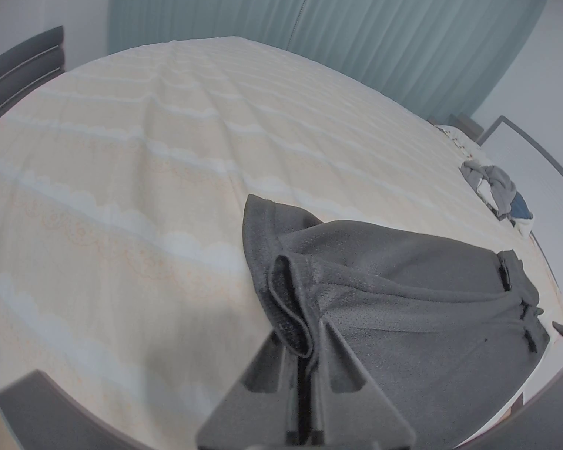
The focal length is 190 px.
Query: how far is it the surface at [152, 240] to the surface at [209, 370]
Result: About 8 centimeters
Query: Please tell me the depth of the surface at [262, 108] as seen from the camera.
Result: About 24 centimeters
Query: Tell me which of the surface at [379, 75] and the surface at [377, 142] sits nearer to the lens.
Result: The surface at [377, 142]
